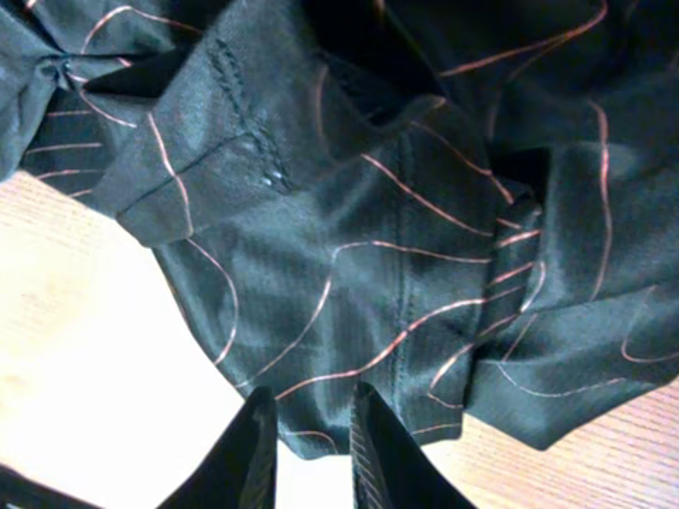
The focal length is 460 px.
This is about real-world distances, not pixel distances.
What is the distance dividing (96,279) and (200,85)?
0.515 ft

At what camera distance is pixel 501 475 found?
21.3 cm

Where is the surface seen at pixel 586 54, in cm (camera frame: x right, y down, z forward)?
(4.7, -3.8, 9.0)

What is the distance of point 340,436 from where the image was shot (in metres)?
0.148

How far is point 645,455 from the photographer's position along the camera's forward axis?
0.603 ft

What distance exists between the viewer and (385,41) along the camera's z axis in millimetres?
89

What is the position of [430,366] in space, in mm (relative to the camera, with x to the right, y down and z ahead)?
(23, 28, 117)

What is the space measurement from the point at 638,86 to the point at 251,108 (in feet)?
0.244

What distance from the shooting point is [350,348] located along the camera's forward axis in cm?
12.4

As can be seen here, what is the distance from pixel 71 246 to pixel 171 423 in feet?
0.402

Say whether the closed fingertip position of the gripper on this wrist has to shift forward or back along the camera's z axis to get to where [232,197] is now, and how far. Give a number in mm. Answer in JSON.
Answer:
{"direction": "back", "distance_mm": 18}

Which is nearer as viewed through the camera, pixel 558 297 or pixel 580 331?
pixel 558 297

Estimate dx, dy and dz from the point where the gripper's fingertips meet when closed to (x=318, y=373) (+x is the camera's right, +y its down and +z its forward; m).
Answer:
(0.000, 0.000, 0.038)

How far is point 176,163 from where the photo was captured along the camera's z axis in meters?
0.078

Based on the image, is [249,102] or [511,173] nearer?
[249,102]

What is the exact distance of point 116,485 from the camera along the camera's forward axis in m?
0.332

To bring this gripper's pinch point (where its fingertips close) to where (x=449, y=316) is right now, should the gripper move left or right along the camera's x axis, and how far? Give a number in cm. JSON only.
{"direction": "right", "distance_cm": 3.1}

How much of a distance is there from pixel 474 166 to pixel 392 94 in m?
0.020

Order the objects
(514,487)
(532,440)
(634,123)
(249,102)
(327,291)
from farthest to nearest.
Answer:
1. (514,487)
2. (532,440)
3. (327,291)
4. (634,123)
5. (249,102)

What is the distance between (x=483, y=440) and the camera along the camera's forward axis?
0.657 ft

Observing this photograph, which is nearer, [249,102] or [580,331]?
[249,102]

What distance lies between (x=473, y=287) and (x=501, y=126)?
0.034 m

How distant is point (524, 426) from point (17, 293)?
0.760ft

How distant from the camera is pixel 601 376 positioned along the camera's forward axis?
0.457ft

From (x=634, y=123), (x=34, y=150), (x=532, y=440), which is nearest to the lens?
(x=634, y=123)

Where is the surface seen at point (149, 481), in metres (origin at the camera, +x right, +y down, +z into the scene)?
(-0.133, 0.159, 0.312)

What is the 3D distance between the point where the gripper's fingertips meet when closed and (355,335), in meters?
0.030
